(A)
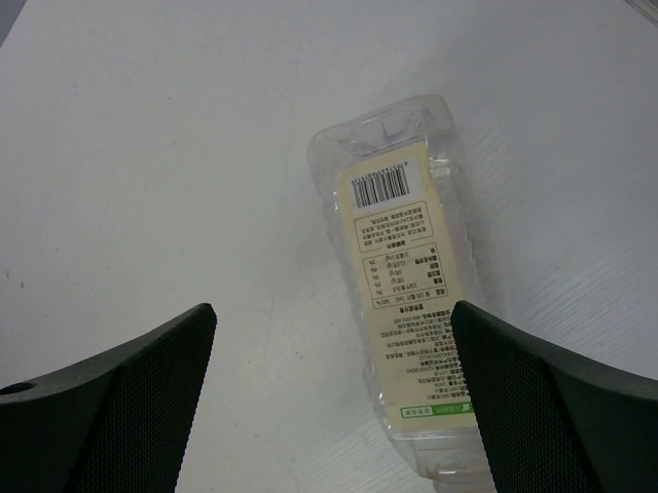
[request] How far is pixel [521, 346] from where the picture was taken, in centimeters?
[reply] 9.6
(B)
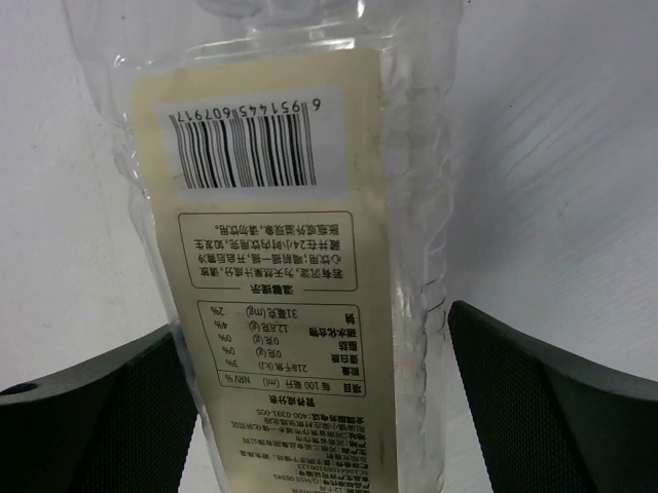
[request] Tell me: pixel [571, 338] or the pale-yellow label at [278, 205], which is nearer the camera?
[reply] pale-yellow label at [278, 205]
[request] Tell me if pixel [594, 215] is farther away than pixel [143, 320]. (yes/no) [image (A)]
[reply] No.
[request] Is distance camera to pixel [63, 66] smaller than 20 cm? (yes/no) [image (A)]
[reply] No.
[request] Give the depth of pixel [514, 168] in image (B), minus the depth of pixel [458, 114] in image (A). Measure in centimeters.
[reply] -11.5
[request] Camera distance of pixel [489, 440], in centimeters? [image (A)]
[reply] 11.3
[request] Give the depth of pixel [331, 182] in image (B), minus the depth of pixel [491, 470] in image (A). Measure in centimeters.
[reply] -3.8
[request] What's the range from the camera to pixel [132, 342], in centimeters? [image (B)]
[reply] 10.1
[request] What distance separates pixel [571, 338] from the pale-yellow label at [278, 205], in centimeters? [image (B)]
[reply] 15.0
